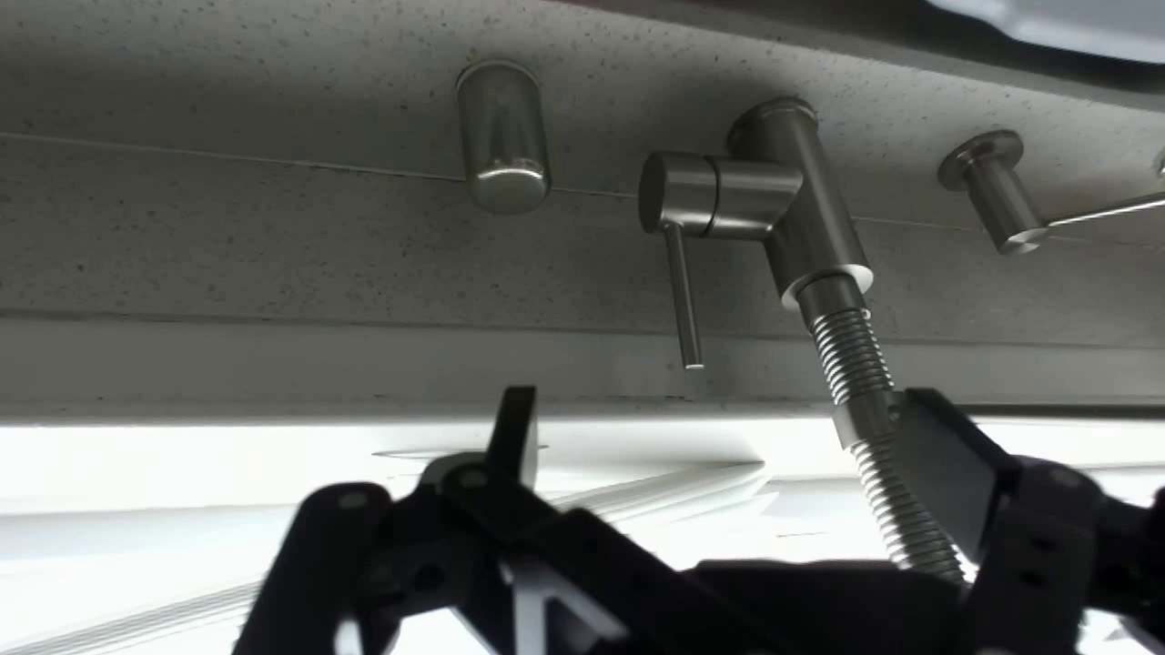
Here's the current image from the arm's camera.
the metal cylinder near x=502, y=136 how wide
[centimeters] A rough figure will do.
Around 4 cm across.
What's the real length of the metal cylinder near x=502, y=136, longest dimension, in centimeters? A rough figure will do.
It measures roughly 8 cm.
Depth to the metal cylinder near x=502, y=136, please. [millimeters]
Somewhere near 325 mm.
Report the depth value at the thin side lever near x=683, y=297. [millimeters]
The thin side lever near x=683, y=297 sits about 335 mm away.
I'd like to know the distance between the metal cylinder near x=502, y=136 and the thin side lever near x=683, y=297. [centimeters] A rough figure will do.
It comes to 12 cm.
